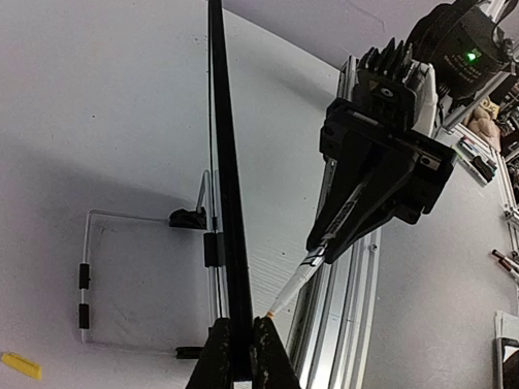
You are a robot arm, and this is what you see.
### To get the small yellow marker cap at column 11, row 360 straight ahead of the gripper, up or down in its camera view?
Move the hand down.

### Sideways distance, fingertips to the small yellow marker cap at column 11, row 360?
Best guess: 23 centimeters to the left.

### How far does the TCP still need to travel forward to reach the level of the small yellow marker cap at column 11, row 360?
7 centimeters ahead.

